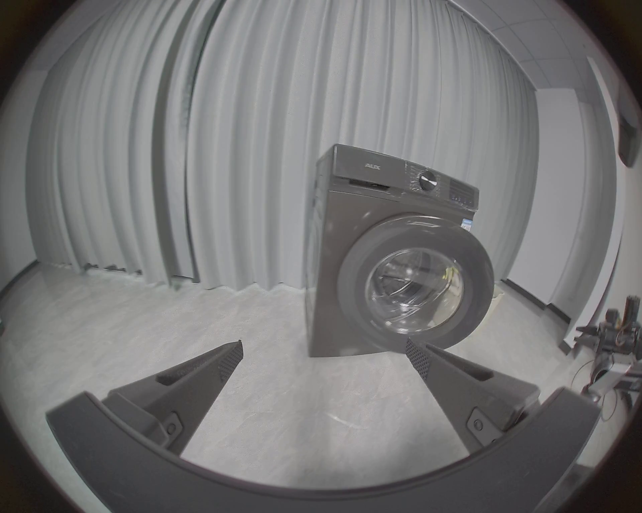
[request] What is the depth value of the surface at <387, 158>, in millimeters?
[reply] 429
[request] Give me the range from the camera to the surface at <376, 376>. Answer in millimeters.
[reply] 672
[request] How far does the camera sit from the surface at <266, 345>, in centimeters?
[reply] 78.3
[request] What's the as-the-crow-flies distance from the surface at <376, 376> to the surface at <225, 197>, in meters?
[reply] 1.208
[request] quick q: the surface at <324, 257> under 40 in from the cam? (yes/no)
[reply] yes
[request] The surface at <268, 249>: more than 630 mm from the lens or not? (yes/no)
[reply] yes
